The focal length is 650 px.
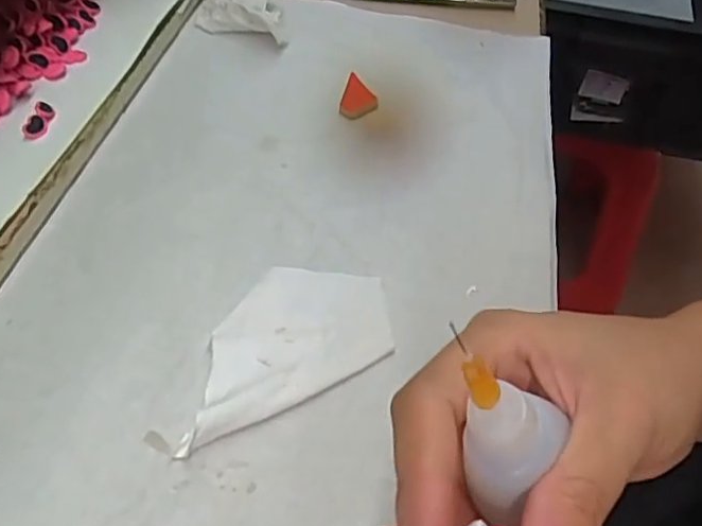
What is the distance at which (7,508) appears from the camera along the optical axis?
0.819 ft

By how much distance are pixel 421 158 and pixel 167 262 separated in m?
0.14

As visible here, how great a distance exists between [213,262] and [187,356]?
4.9 cm

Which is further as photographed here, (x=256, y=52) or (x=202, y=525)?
(x=256, y=52)

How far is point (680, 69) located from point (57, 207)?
575 millimetres

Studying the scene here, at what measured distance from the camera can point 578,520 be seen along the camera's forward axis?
0.15 meters

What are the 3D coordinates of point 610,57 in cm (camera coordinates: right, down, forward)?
(26.3, -20.7, 61.4)

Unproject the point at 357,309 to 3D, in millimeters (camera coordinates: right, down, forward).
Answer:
(4, 20, 295)

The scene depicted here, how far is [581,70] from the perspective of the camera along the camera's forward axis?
2.092 ft

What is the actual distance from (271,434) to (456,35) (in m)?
0.29

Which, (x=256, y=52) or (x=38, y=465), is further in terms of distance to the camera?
(x=256, y=52)

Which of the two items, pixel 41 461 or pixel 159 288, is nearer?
pixel 41 461

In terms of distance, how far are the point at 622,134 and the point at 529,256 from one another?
0.48 m

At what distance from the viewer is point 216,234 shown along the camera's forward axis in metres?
0.32

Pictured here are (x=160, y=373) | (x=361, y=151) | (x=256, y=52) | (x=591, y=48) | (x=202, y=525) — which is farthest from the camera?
(x=591, y=48)

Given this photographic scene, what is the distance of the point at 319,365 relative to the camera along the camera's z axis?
0.912ft

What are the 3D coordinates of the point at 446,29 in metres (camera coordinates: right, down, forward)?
(0.066, -0.161, 0.427)

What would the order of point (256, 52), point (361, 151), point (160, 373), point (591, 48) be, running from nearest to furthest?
point (160, 373), point (361, 151), point (256, 52), point (591, 48)

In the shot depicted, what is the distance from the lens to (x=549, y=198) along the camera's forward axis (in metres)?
0.32

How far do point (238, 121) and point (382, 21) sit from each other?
0.14 meters

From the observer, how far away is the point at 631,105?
26.26 inches

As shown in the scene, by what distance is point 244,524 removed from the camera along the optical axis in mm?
245

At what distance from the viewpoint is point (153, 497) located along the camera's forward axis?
0.25 meters
